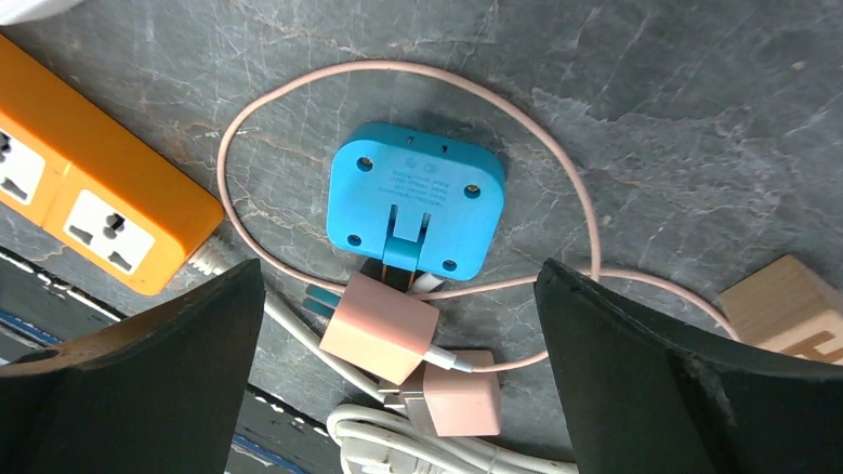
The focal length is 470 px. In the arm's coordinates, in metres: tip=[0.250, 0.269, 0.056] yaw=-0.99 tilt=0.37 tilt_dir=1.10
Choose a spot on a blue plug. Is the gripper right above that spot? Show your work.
Blue plug: at (418, 182)
Where the gripper would land: (417, 213)
Gap right in the image ≈ 0.001 m
Gap up in the image ≈ 0.014 m
Image right, in the arm's axes = (cos(yaw), sin(yaw)) = (cos(-0.99), sin(-0.99)) = (0.549, -0.836)
Image up, in the arm's axes = (-sin(yaw), cos(yaw)) = (0.836, 0.549)
Move = gap right × image right + gap up × image up = 0.001 × (0.549, -0.836) + 0.014 × (0.836, 0.549) = (0.012, 0.007) m
Goal = tip + move = (0.250, 0.269) + (0.012, 0.007) = (0.262, 0.276) m
Distance to move = √(0.012² + 0.007²) = 0.014 m
Lined up (within 0.02 m)? 0.014 < 0.02, so yes
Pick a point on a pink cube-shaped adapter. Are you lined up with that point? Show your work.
Pink cube-shaped adapter: at (382, 323)
Where the gripper would land: (417, 213)
Gap right in the image ≈ -0.012 m
Gap up in the image ≈ -0.047 m
Image right, in the arm's axes = (cos(yaw), sin(yaw)) = (cos(-0.99), sin(-0.99)) = (0.549, -0.836)
Image up, in the arm's axes = (-sin(yaw), cos(yaw)) = (0.836, 0.549)
Move = gap right × image right + gap up × image up = -0.012 × (0.549, -0.836) + (-0.047) × (0.836, 0.549) = (-0.046, -0.016) m
Goal = tip + move = (0.250, 0.269) + (-0.046, -0.016) = (0.204, 0.253) m
Distance to move = √((-0.046)² + (-0.016)²) = 0.049 m
Lined up (within 0.02 m)? 0.049 ≥ 0.02, so no
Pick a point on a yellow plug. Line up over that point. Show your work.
Yellow plug: at (41, 149)
Where the gripper would land: (417, 213)
Gap right in the image ≈ -0.142 m
Gap up in the image ≈ 0.021 m
Image right, in the arm's axes = (cos(yaw), sin(yaw)) = (cos(-0.99), sin(-0.99)) = (0.549, -0.836)
Image up, in the arm's axes = (-sin(yaw), cos(yaw)) = (0.836, 0.549)
Move = gap right × image right + gap up × image up = -0.142 × (0.549, -0.836) + 0.021 × (0.836, 0.549) = (-0.060, 0.130) m
Goal = tip + move = (0.250, 0.269) + (-0.060, 0.130) = (0.190, 0.399) m
Distance to move = √((-0.060)² + 0.130²) = 0.143 m
Lined up already (within 0.02 m)? 0.143 ≥ 0.02, so no
